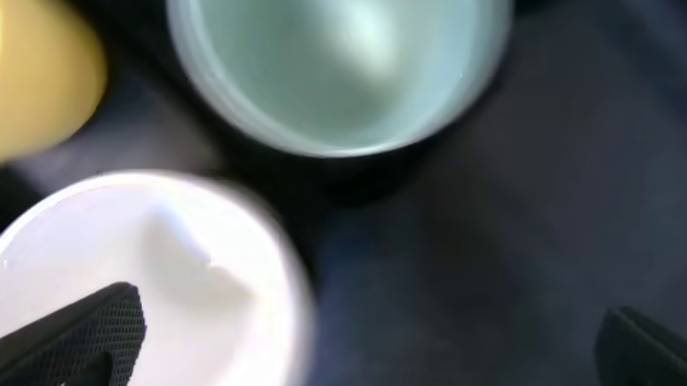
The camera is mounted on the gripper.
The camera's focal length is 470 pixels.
Input: TCP to the white cup near 206,330, side/vertical/depth components?
Options: right: 66 mm, up: 73 mm and forward: 60 mm | left: 66 mm, up: 73 mm and forward: 60 mm | right: 66 mm, down: 73 mm and forward: 60 mm | left: 66 mm, down: 73 mm and forward: 60 mm
Output: left: 66 mm, down: 73 mm and forward: 60 mm
